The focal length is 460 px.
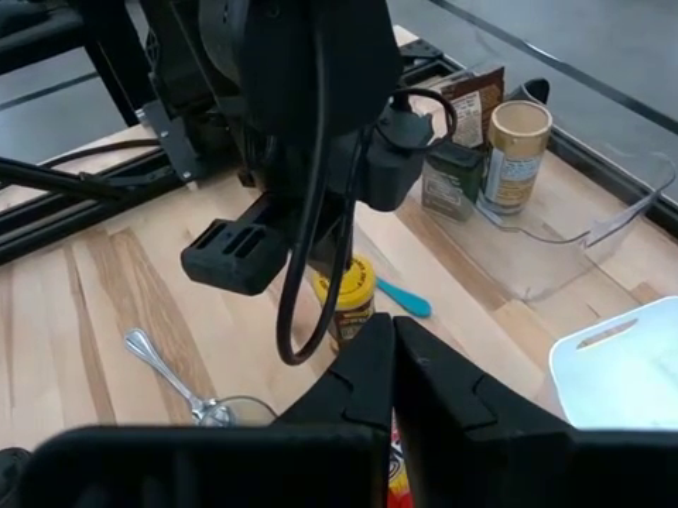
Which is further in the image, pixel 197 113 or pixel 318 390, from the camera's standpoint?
pixel 197 113

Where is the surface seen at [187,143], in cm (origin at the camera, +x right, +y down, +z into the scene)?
(-20.7, -15.1, 63.2)

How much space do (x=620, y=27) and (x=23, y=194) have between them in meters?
2.983

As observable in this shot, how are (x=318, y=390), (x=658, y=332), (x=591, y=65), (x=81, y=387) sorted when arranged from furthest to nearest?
(x=591, y=65) → (x=81, y=387) → (x=658, y=332) → (x=318, y=390)

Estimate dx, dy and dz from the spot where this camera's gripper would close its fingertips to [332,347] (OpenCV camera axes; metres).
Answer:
(-0.019, 0.071, 0.333)

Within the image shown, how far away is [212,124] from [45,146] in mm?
2145

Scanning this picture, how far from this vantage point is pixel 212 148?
61.4 cm

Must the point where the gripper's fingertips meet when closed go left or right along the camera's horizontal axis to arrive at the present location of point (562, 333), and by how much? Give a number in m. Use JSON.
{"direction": "right", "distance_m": 0.199}

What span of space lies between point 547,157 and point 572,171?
0.124 feet

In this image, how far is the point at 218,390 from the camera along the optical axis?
1.421ft

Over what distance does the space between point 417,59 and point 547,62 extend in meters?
2.025

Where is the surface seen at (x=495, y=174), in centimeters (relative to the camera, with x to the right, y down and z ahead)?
(16.7, -8.5, 48.5)

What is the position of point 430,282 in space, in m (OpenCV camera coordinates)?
(0.096, 0.031, 0.481)

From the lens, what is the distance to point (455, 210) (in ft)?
1.687

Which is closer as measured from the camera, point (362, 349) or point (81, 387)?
point (362, 349)

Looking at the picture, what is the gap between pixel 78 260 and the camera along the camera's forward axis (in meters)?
0.557

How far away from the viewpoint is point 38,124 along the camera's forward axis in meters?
2.405

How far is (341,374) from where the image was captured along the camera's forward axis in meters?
0.073

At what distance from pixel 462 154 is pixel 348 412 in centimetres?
44.5

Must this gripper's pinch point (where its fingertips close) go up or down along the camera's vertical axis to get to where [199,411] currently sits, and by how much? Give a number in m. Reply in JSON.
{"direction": "down", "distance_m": 0.124}

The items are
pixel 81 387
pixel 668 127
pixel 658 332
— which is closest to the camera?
pixel 658 332

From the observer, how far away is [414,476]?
0.270ft

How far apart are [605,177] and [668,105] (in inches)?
79.31

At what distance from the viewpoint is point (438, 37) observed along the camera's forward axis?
262.8 cm

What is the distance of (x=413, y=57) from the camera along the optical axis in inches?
28.47

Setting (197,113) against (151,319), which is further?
(197,113)

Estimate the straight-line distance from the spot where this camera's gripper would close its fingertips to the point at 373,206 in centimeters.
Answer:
15.5
